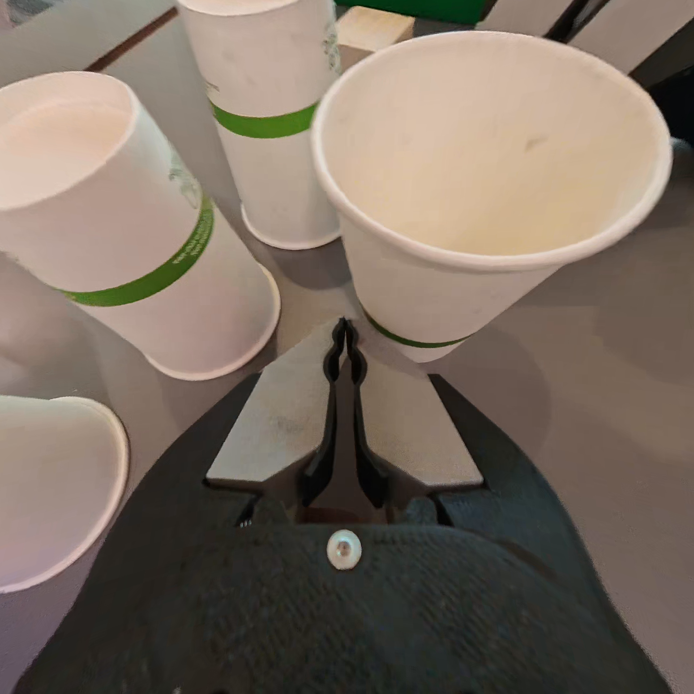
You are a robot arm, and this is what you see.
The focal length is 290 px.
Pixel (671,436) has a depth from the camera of 0.14 m.
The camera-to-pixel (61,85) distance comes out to 0.10 m.
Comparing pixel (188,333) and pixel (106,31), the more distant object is pixel (106,31).
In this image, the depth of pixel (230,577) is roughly 0.05 m.
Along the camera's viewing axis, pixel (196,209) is 0.11 m out.
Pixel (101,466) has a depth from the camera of 0.15 m.
